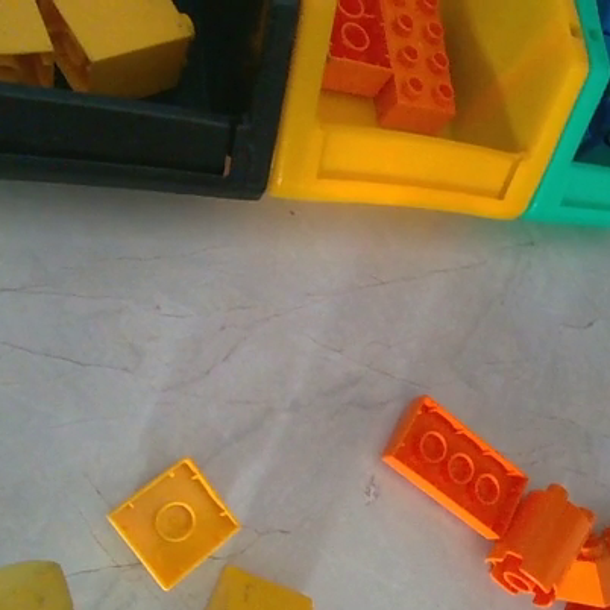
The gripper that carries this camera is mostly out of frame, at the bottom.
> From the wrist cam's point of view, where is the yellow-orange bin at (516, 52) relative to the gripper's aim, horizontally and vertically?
right by 6.6 cm / up by 8.2 cm
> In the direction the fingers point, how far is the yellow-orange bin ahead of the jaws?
21.9 cm
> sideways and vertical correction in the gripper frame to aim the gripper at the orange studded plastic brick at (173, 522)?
left by 6.3 cm / down by 6.1 cm
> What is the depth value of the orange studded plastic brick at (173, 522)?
19.8 cm
